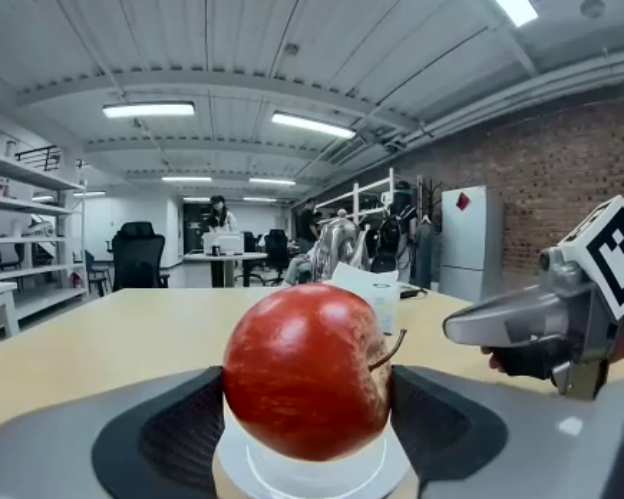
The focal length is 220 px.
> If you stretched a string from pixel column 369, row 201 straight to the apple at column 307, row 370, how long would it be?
4.14 meters
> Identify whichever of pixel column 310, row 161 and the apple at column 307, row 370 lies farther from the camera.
pixel column 310, row 161
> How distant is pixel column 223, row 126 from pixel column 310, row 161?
1.88 meters
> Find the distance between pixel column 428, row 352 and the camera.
0.26 meters
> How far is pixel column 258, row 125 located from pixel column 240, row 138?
0.58 meters
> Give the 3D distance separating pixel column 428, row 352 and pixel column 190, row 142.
4.49 meters
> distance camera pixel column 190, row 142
3.45 meters
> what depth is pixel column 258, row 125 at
3.28 meters
